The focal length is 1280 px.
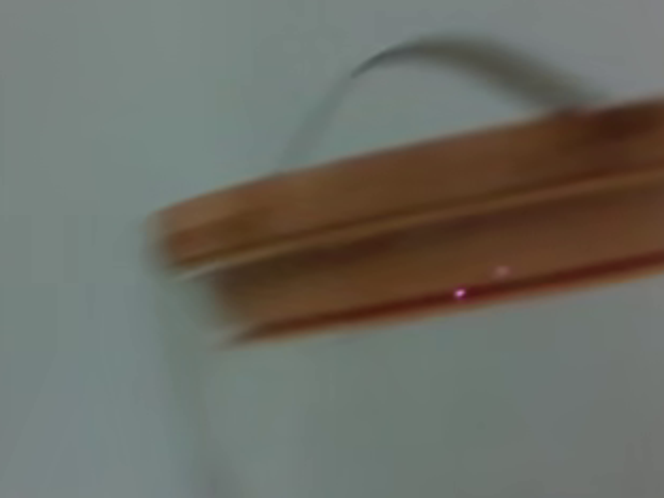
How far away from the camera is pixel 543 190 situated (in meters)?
0.259

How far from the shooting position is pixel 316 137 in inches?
19.49

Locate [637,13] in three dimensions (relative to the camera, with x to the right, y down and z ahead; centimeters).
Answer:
(9.6, -7.4, 42.5)

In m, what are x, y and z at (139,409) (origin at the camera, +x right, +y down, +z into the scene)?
(-0.088, 0.074, 0.583)

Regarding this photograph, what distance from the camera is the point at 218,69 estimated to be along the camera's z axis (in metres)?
0.516

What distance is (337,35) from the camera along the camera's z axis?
48.5 cm

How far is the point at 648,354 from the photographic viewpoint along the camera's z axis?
14.66 inches

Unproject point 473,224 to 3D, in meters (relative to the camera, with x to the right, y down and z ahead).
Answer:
(0.028, -0.005, 0.260)

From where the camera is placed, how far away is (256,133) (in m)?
0.509

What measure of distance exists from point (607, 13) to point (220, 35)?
0.512 feet

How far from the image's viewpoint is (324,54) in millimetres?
488

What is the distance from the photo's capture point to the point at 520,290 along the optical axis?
0.264 metres

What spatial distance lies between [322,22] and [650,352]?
18.7cm

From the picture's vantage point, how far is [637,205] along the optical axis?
27.3 centimetres
